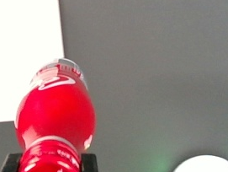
<question>Could you check if the spot at (224, 25) is closer to the camera than 30 cm?</question>
<answer>no</answer>
<question>The bottle at pixel (54, 111) is less than 8.1 cm from camera, true?</question>
<answer>no</answer>
<question>Where along the depth axis is the spot at (224, 24), counting from the camera (cm)?</question>
<answer>It's 59.6 cm away.</answer>
<question>The spot at (122, 77) or the spot at (54, 113): which one is farther away from the camera?</question>
<answer>The spot at (122, 77) is further away.</answer>
<question>distance the spot at (122, 77) and the bottle at pixel (54, 111)
I need it in cm.</question>
<answer>That's roughly 43.8 cm.</answer>
<question>Can you estimate how far the spot at (48, 49) is from the spot at (224, 24) (cm)?</question>
<answer>It comes to 31.6 cm.</answer>
<question>From the camera, how far is the spot at (48, 49) (cm)?</question>
<answer>57.7 cm from the camera.</answer>
